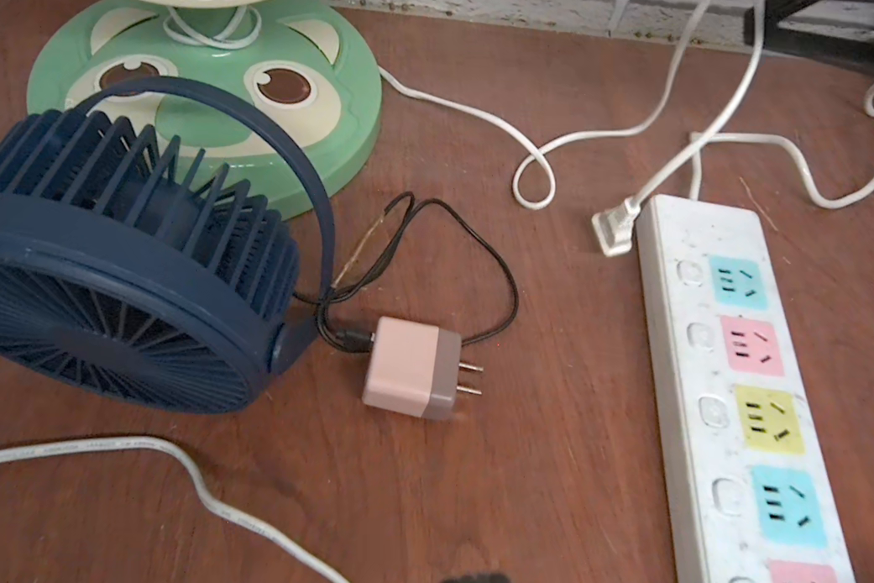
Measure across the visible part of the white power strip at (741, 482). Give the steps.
Physical span ≈ 8.2 cm
Edge pixels: (668, 491), (826, 473)
Apparent span = sqrt((826 - 668)^2 + (491 - 473)^2) = 159 px
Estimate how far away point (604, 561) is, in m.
0.274
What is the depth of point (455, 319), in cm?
32.8
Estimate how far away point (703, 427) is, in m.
0.288
